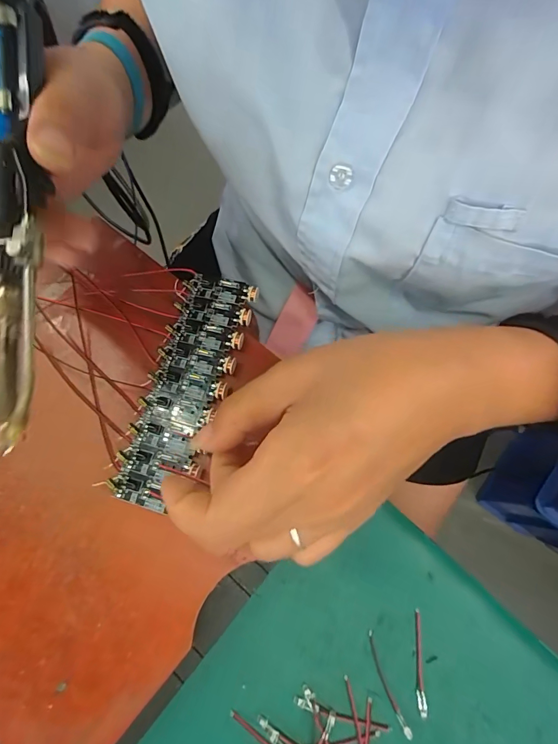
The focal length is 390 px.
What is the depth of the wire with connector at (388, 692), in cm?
20.6
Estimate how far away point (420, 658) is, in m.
0.207
